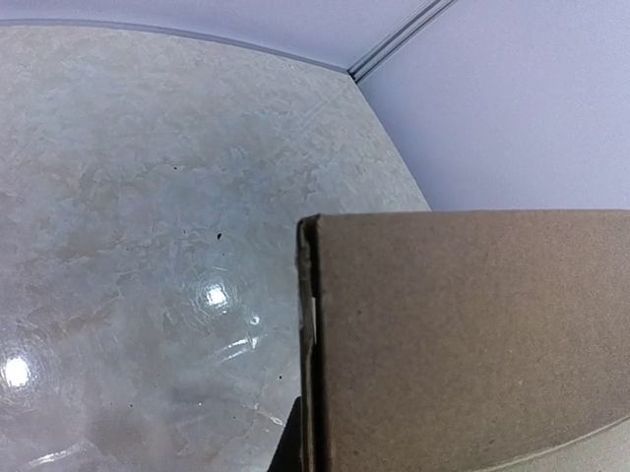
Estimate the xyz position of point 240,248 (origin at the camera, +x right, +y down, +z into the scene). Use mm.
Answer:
(-69, 11, 315)

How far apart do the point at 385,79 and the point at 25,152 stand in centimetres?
71.1

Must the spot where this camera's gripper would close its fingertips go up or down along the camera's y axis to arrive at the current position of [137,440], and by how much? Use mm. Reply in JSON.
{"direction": "down", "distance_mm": 85}

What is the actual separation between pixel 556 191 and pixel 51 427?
748 millimetres

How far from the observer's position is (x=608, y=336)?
5.2 centimetres

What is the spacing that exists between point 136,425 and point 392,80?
2.519ft

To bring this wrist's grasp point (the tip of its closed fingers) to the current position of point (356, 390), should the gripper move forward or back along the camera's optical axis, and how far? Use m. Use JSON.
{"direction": "back", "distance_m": 0.045}

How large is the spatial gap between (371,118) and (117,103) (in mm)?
486

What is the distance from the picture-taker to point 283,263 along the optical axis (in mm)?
341

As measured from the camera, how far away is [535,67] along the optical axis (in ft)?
1.67

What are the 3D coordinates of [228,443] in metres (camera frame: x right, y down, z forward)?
(-0.065, 0.155, 0.223)

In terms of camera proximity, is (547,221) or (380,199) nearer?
(547,221)

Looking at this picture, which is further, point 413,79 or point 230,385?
point 413,79

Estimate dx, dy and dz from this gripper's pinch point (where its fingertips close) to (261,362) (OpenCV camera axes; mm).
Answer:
(-47, 54, 182)

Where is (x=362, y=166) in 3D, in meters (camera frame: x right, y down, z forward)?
(0.073, -0.110, 0.537)

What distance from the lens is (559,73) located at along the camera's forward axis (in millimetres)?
481

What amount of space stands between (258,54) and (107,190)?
35.3 centimetres

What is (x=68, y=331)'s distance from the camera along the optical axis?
0.18m

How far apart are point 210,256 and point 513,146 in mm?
578

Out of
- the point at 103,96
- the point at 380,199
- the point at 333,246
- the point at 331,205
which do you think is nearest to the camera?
the point at 333,246

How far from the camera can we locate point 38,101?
225 mm

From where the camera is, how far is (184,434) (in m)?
0.21

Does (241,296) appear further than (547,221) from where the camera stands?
Yes

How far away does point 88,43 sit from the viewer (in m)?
0.28

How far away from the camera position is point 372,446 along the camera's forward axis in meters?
0.04

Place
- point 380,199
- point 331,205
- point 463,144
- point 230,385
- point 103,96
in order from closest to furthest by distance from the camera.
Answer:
point 230,385 < point 103,96 < point 331,205 < point 380,199 < point 463,144

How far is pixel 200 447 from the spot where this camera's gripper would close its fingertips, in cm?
17.4
